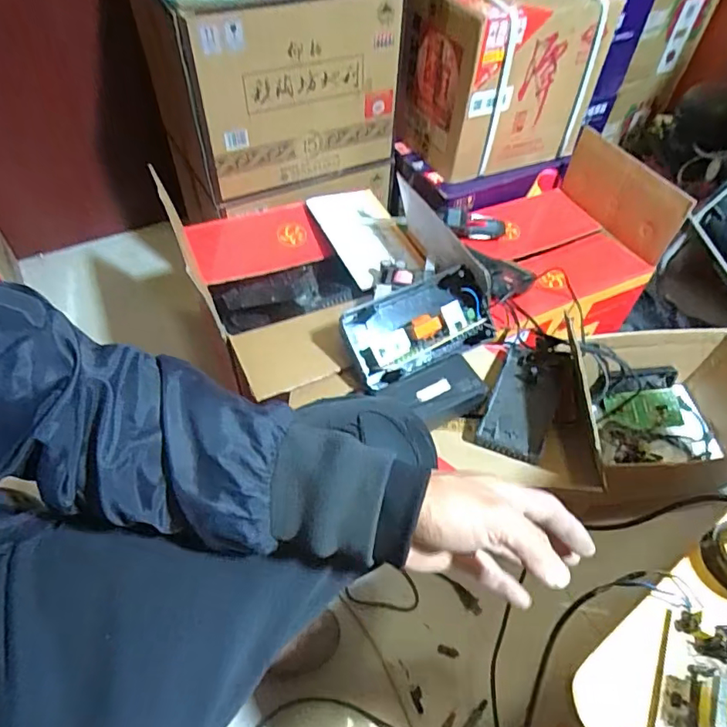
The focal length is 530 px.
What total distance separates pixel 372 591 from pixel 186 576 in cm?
53.2

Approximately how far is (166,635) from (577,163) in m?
1.089

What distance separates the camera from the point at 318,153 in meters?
0.967

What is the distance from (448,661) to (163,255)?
1.049m

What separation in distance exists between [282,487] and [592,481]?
1.618ft

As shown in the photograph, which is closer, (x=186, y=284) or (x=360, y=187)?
(x=360, y=187)

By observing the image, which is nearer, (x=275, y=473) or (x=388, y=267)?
(x=275, y=473)

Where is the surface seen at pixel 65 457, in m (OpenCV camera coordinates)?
(-0.183, 0.058, 0.331)

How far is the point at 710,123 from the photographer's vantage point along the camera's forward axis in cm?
123.4

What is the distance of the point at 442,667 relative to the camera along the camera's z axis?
79.2cm

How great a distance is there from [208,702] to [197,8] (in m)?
0.777

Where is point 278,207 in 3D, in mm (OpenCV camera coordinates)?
(-158, -289, 981)

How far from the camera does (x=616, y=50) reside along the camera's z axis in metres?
1.225

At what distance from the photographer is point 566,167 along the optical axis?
1091 mm

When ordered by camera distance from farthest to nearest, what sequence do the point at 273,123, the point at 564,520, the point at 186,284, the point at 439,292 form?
the point at 186,284, the point at 273,123, the point at 439,292, the point at 564,520

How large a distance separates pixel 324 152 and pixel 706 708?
3.109 feet

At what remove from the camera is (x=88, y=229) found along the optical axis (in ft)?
4.254

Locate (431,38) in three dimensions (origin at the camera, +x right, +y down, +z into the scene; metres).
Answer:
(0.114, -0.539, 0.866)

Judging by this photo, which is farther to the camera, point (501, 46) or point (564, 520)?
point (501, 46)

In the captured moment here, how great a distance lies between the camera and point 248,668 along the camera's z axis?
0.384 meters

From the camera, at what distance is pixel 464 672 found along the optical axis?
0.785 m

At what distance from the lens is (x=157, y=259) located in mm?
1275

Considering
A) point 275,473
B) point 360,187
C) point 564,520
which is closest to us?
point 275,473
